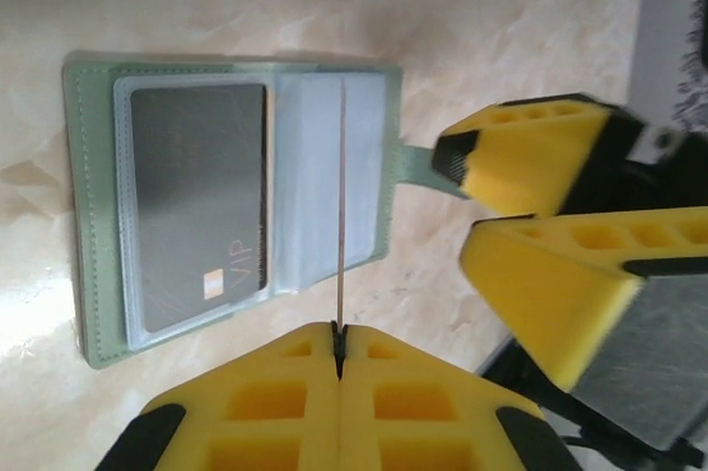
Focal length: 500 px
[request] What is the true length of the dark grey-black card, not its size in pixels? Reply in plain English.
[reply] 8.6 cm end to end.
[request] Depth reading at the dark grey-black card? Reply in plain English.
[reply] About 17.8 cm.
